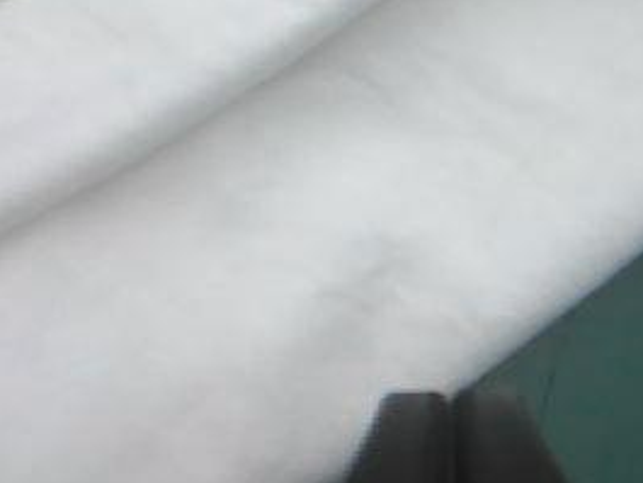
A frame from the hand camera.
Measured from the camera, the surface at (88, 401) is 23.1 cm away.
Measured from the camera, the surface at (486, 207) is 24.1 cm away.
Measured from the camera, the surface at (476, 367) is 23.5 cm away.
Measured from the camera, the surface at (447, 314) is 23.7 cm away.
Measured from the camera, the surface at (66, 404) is 23.1 cm away.
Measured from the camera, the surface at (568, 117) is 24.5 cm away.
